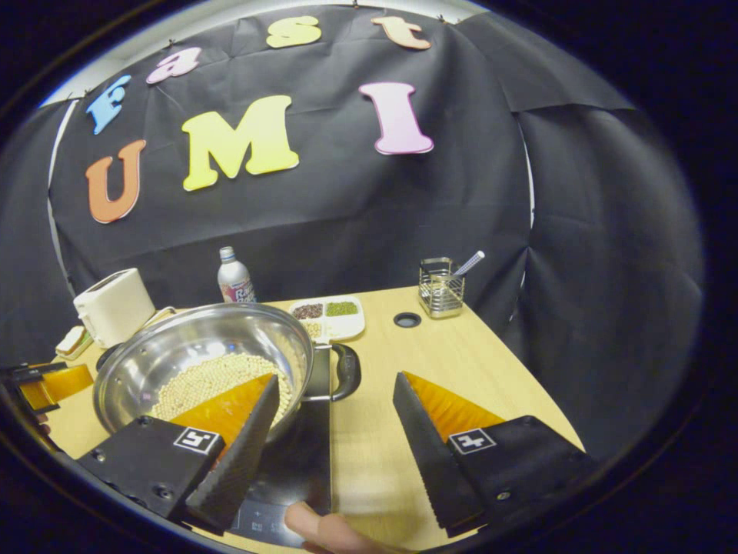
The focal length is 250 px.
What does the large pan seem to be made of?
Shiny metal
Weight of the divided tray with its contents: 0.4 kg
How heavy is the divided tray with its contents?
0.4 kg
What's the distance from my viewpoint to the surface at 459,444?
Roughly 2.5 in
Determine whether the surface at 404,204 is positioned farther from the camera than the divided tray at 333,315. Write 1 for yes and 0 for no.
1
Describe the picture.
A gripper's two jaws reach over a wooden table with a metal pan of pale beans, a bottle, a divided tray and a wire holder, in front of a black curtain with colourful letters.
Q: distance between the surface at 459,444 and the divided tray at 333,315?
Roughly 17.2 in
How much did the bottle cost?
The photo doesn't show what the bottle cost.
Give the depth of the surface at 184,146 relative to the camera.
Roughly 19.2 in
